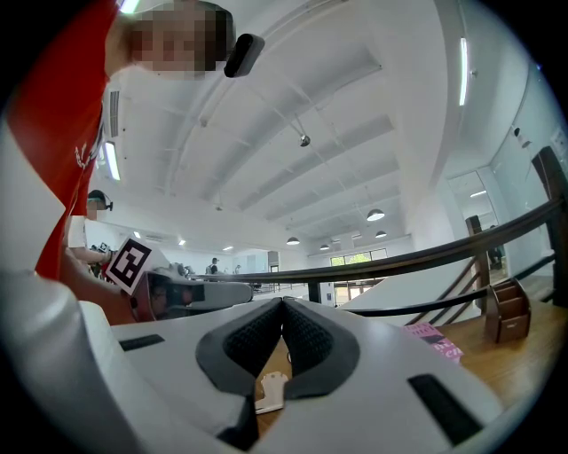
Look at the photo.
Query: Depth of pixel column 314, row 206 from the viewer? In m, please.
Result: approx. 4.909 m
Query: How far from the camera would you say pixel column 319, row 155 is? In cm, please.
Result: approx. 239.4 cm
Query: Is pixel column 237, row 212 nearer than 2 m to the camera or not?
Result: no
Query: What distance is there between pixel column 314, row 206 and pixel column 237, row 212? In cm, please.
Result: approx. 292.3 cm
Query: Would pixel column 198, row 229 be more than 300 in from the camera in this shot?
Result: no
